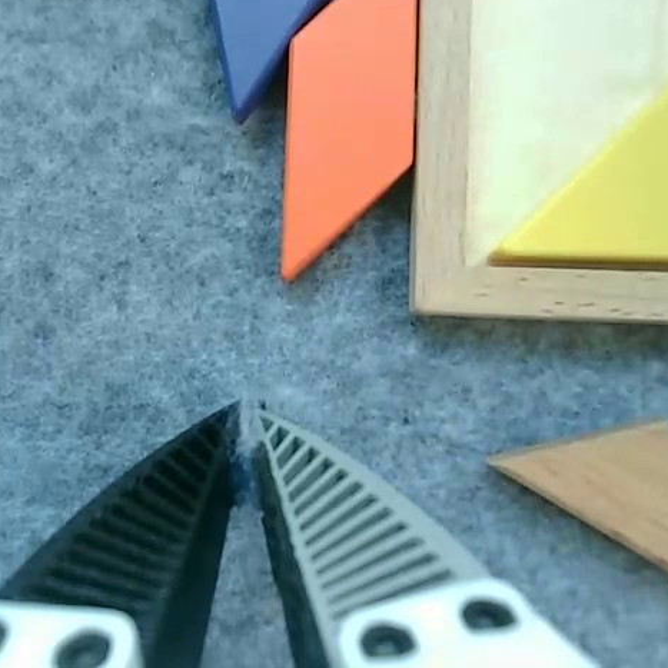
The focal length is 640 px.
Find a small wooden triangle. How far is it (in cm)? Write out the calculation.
Position in the image: (621, 481)
Edge pixels: (601, 530), (665, 422)
Size in pixels = √((665 - 601)² + (530 - 422)²) = 126 px
True size ≈ 2.3 cm
Depth = focal length × true size / size in pixels = 640 × 2.3 / 126 = 11.7 cm
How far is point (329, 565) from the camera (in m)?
0.080
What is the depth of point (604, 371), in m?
0.127
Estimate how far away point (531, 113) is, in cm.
12.9
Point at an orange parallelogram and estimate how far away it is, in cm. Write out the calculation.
Position in the image: (355, 53)
Edge pixels: (288, 128), (412, 133)
Size in pixels = √((412 - 288)² + (133 - 128)²) = 124 px
True size ≈ 2.4 cm
Depth = focal length × true size / size in pixels = 640 × 2.4 / 124 = 12.4 cm
